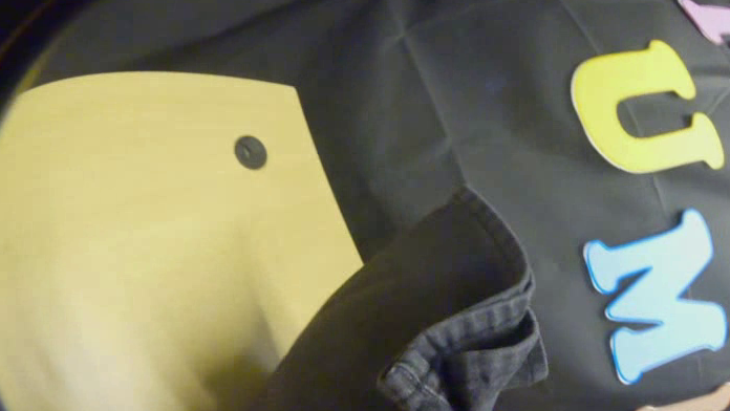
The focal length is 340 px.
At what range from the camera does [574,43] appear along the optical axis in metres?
0.595

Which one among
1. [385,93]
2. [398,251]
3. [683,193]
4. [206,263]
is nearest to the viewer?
[398,251]

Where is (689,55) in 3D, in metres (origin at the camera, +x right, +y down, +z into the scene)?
(0.719, -0.510, 0.463)

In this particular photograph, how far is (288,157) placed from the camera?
625 mm

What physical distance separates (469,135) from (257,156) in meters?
0.429

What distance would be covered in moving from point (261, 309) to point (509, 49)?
2.513 ft

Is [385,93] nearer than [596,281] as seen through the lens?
No

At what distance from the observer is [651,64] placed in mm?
512

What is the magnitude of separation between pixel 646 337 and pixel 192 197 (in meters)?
0.890

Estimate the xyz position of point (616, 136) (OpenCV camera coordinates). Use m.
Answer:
(0.499, -0.195, 0.549)

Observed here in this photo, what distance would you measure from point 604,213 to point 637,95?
1.083ft

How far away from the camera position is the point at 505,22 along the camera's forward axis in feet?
2.198

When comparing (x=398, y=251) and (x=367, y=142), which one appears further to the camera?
(x=367, y=142)

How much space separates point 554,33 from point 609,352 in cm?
86.8

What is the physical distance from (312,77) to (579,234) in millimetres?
851

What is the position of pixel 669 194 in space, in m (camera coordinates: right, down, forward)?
(0.614, -0.065, 0.488)

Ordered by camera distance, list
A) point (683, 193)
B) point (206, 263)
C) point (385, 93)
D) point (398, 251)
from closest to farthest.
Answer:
point (398, 251)
point (206, 263)
point (683, 193)
point (385, 93)

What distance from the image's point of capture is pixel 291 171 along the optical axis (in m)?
0.612

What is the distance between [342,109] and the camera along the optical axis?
84.6 centimetres

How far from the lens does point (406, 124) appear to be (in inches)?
29.73

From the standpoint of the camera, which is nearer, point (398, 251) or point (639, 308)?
point (398, 251)

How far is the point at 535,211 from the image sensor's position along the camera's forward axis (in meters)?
0.614

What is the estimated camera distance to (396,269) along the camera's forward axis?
0.165 m
